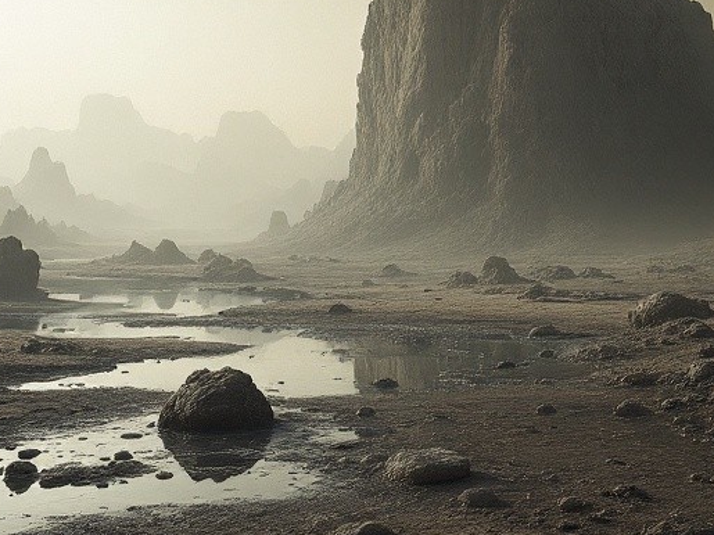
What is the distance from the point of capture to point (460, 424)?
17.4 m

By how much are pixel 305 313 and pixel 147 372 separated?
16.5 meters

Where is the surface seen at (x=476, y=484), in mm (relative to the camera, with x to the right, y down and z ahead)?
(1734, 3223, 13059)

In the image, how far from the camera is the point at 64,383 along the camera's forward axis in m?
23.6

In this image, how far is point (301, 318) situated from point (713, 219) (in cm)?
4746

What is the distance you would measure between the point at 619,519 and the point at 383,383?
12.1 m

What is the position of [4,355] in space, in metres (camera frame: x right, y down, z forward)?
(-11.45, 2.88, 27.08)

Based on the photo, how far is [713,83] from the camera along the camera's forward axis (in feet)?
271

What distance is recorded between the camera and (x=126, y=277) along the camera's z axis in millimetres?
70985

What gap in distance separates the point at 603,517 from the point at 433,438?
18.1ft

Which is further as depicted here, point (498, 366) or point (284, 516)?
point (498, 366)

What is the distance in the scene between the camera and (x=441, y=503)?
12.2m

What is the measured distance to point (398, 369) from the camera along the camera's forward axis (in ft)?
85.6

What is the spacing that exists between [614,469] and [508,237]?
67245 mm

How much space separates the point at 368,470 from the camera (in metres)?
14.2

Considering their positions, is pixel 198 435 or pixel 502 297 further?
pixel 502 297

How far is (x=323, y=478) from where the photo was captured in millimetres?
13878

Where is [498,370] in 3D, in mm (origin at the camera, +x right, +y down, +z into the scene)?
(3883, 2897, 24677)

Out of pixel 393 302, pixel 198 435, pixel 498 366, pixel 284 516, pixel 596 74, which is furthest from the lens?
pixel 596 74

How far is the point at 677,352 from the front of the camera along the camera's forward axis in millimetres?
23635

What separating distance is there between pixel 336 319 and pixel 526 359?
13.8m

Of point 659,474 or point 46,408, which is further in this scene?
point 46,408

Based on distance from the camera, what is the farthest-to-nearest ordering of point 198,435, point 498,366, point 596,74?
1. point 596,74
2. point 498,366
3. point 198,435
